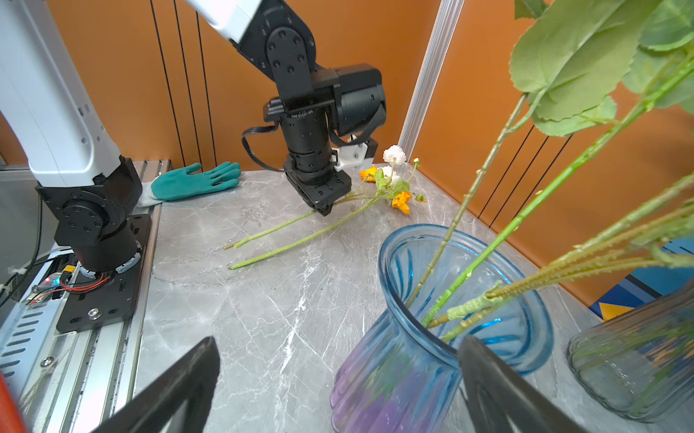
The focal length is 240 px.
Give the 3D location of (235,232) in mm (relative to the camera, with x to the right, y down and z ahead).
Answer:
(-195, 38, 457)

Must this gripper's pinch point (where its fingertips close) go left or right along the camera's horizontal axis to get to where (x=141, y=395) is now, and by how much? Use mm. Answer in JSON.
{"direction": "left", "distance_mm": 55}

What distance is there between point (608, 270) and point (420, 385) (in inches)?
4.67

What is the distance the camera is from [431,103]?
78.2 centimetres

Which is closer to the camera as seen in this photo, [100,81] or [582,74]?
[582,74]

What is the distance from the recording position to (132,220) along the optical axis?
1.393 ft

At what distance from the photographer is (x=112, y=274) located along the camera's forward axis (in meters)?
0.338

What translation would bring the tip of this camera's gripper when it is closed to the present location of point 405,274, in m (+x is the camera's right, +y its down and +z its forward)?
(0.049, -0.006, 0.087)

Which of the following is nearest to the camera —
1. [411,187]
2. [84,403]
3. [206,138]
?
[84,403]

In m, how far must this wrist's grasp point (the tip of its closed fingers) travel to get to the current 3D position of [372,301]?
0.315

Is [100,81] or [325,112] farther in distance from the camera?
[100,81]

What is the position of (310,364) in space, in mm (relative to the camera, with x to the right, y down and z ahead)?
(-37, 181, 306)

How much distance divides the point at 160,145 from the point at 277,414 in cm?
60.6

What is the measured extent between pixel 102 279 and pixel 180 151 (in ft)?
1.228

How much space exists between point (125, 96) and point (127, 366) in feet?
1.661

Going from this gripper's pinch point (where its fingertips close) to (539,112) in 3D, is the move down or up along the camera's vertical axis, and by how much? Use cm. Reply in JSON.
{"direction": "up", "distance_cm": 11.6}

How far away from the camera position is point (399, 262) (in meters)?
0.175

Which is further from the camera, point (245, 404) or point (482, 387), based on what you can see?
point (245, 404)

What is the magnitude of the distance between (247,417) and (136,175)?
32.0 centimetres

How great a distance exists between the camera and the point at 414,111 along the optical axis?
2.680 ft

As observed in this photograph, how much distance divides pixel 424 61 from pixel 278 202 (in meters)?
0.603

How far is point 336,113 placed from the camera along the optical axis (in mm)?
284

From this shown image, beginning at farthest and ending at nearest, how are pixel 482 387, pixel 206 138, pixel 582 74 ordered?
1. pixel 206 138
2. pixel 582 74
3. pixel 482 387

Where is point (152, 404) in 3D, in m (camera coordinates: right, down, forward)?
(-0.049, 0.048, 0.064)

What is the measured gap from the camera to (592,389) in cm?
33.8

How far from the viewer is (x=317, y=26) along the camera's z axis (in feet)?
1.903

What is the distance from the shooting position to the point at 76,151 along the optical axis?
9.74 inches
